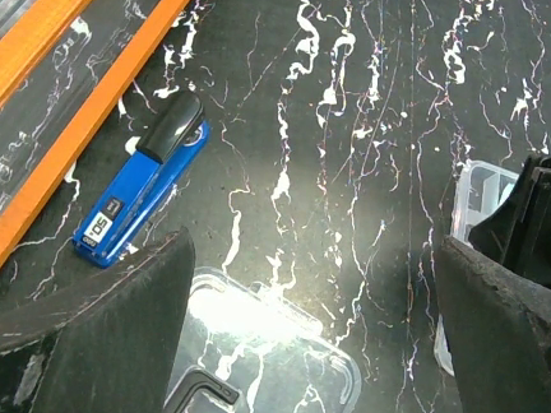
Camera distance of point (x=51, y=82)? [mm] Number only.
440
Can you tell if point (x=487, y=404) is closer to the camera than point (x=54, y=212)?
Yes
Is point (x=111, y=167) more than 700 millimetres from where the picture was taken?
No
distance camera point (x=444, y=397)
[mm] Number only.
421
is point (x=193, y=228) closer than 600 millimetres to the camera
Yes
Distance, point (x=193, y=228) to point (x=314, y=381)? [mm] Number only.
159
